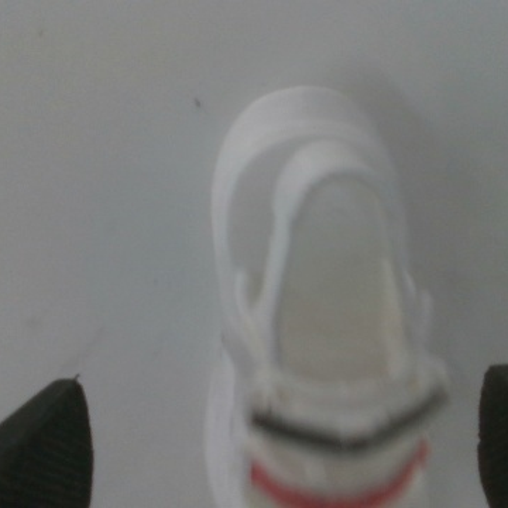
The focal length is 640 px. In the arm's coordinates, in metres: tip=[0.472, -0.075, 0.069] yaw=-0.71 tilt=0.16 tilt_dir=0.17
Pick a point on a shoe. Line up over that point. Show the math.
Shoe: at (325, 282)
Going straight down, the gripper lands at: (263, 311)
Error right in the image ~ 0.017 m
Error up in the image ~ 0.007 m
Image right, in the arm's axes = (cos(yaw), sin(yaw)) = (cos(-0.71), sin(-0.71)) = (0.758, -0.652)
Image up, in the arm's axes = (-sin(yaw), cos(yaw)) = (0.652, 0.758)
Move = error right * image right + error up * image up = 0.017 * (0.758, -0.652) + 0.007 * (0.652, 0.758) = (0.017, -0.006) m
New position = tip + move = (0.472, -0.075) + (0.017, -0.006) = (0.489, -0.081) m
Distance to move = sqrt(0.017**2 + (-0.006)**2) = 0.018 m
Lined up to begin with (within 0.02 m)? 0.018 < 0.02, so yes
